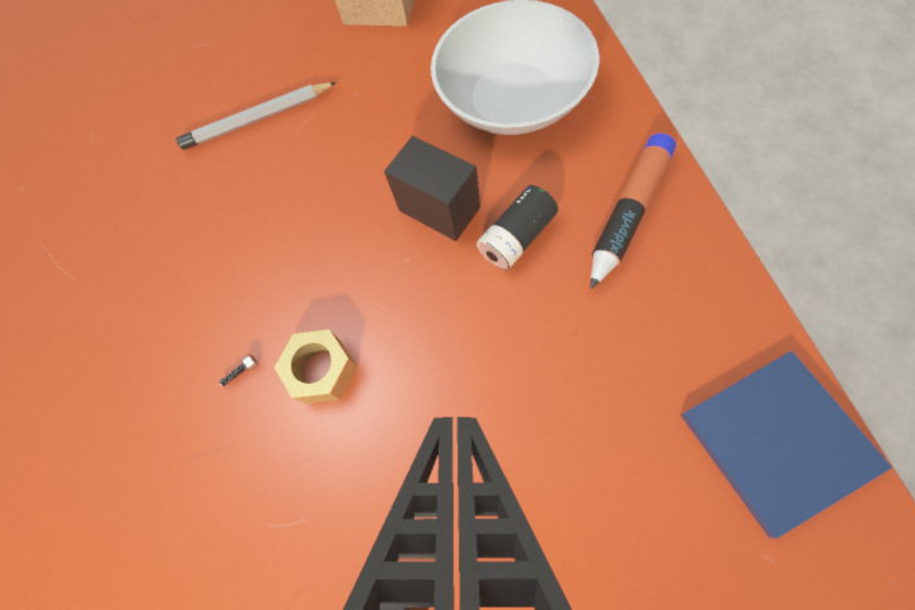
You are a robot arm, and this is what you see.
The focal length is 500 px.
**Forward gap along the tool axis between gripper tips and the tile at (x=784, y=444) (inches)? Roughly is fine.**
4

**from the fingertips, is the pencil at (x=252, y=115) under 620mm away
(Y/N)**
Y.

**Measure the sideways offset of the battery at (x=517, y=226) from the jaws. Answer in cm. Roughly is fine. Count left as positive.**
-4

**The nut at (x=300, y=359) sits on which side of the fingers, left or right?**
left

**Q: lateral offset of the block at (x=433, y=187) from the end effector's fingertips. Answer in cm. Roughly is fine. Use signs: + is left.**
+1

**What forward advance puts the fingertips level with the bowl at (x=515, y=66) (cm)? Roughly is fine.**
32

